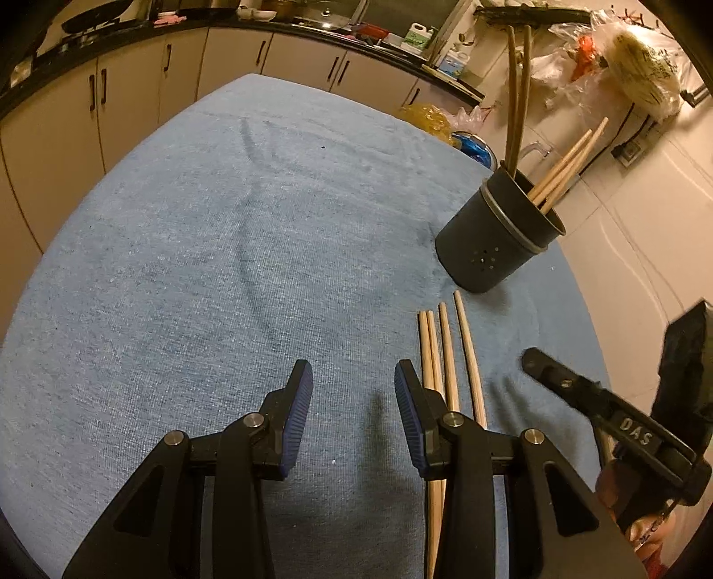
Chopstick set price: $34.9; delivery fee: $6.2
Where along the depth axis is the point at <390, 358>, counting from the camera? Report lengths in centimetres. 16.5 centimetres or so.
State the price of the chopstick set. $34.9
Checking: how far is the dark holder at <495, 250> from my camera right now? Report lengths in centimetres. The depth is 19.4 centimetres.
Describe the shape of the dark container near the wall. Cylindrical, like a cup
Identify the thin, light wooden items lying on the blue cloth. They are wooden chopsticks.
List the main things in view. Chopsticks, dark holder, blue tablecloth, cabinets, countertop, plastic bags, gripper
How far away does the spot at <187, 250> sit from the point where this was shot? Report lengths in centimetres. Approximately 14.6 centimetres.
